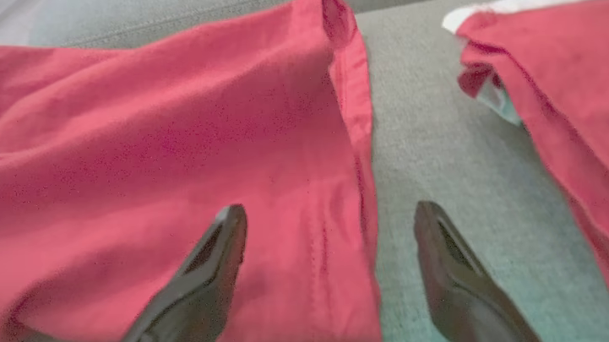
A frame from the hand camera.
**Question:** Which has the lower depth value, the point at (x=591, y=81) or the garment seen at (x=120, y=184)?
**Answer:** point at (x=591, y=81)

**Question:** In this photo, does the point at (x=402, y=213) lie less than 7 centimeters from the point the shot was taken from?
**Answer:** no

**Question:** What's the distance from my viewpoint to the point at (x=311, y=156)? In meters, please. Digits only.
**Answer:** 0.152

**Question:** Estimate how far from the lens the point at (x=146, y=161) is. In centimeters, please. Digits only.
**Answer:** 15.2

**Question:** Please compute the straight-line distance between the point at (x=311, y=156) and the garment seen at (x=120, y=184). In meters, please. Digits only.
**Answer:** 0.069

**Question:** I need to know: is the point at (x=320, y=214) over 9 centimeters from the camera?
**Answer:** yes

